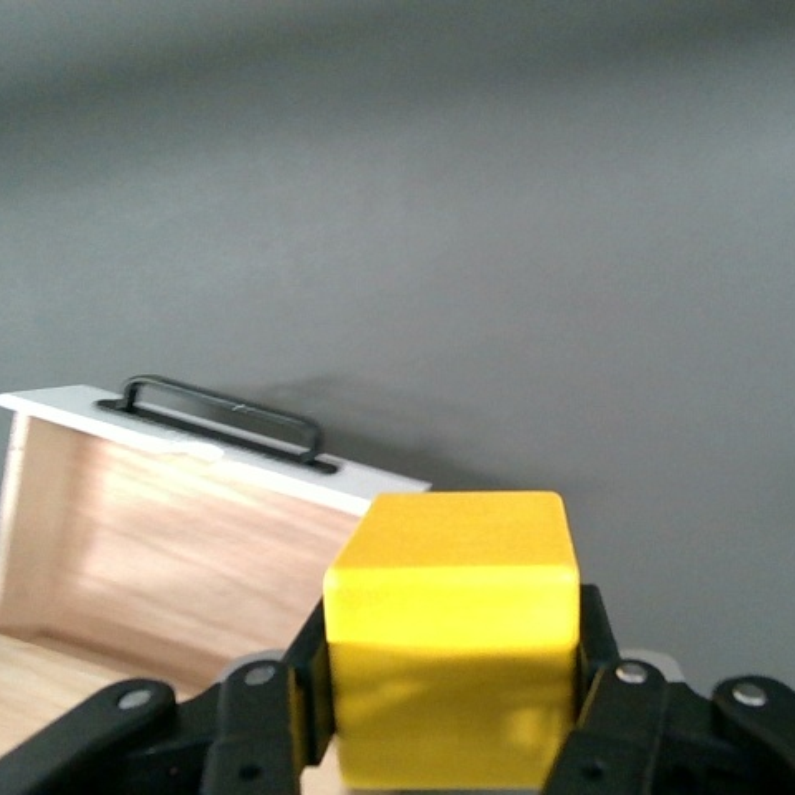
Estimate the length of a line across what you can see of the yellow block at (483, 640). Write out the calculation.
True size ≈ 4.8 cm
Opposite edges: (328, 640), (577, 640)
Size in the image = 577 - 328 = 249 px
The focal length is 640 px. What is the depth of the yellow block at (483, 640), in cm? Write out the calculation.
Distance from the camera = focal length × true size / size in the image = 640 × 4.8 / 249 = 12.3 cm
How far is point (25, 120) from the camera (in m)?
0.610
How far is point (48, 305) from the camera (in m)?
0.644
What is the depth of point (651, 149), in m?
0.530
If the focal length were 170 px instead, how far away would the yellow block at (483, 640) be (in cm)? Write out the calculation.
Distance from the camera = focal length × true size / size in the image = 170 × 4.8 / 249 = 3.3 cm
